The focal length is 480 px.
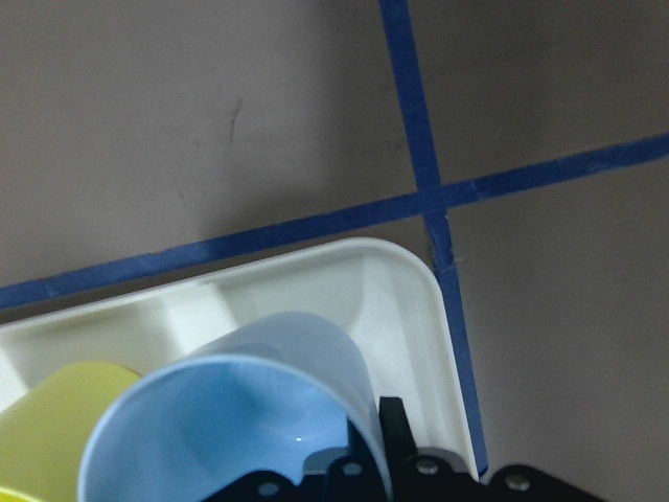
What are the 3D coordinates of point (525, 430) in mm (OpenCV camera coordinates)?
(94, 89, 242)

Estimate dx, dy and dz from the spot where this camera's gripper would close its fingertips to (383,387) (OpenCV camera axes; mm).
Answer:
(9, 6, 68)

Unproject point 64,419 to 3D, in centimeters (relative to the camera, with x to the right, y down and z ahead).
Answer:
(-9.9, 6.0, 17.5)

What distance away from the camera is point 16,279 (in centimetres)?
21.0

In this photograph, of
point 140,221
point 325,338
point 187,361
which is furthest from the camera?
point 140,221

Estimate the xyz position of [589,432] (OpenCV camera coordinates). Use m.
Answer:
(0.127, 0.090, 0.244)

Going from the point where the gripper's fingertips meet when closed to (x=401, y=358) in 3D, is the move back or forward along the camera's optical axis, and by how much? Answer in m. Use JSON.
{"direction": "forward", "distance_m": 0.063}

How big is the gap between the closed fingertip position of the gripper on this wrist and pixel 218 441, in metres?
0.056

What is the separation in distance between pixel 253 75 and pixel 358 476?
0.474 ft

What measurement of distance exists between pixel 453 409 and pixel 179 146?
0.171 meters

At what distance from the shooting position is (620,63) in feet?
0.610

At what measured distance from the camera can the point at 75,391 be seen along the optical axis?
0.192 metres

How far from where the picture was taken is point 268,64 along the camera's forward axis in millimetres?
183

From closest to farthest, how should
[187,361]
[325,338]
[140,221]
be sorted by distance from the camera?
[187,361] → [325,338] → [140,221]

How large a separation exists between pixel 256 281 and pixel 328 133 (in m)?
0.070

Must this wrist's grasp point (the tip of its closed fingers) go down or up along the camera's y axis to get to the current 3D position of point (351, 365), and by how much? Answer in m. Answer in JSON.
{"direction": "up", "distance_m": 0.019}

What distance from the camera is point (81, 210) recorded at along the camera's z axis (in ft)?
0.658

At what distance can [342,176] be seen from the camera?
0.198m

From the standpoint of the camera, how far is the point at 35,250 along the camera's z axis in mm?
206

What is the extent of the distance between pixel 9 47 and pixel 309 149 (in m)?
0.117

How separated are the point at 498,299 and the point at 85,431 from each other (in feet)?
0.571

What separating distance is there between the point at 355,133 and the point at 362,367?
92 mm

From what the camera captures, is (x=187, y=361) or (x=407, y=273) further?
(x=407, y=273)

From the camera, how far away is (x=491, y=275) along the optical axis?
0.214 metres

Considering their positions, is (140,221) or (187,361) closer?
(187,361)

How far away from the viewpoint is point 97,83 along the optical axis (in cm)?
18.4

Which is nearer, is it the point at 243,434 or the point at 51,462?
the point at 51,462
